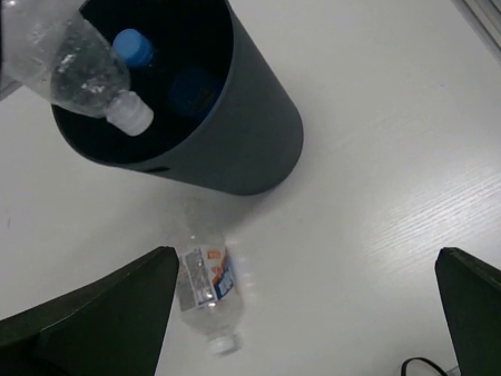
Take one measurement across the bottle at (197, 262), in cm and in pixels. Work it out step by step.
Actual span ≈ 19.8 cm
Edge pixels: (183, 213), (224, 353)
Span in the image = √((224 − 183)² + (353 − 213)²) = 146 px
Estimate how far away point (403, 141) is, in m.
0.547
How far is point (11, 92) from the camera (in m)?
0.745
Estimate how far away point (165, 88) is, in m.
0.526
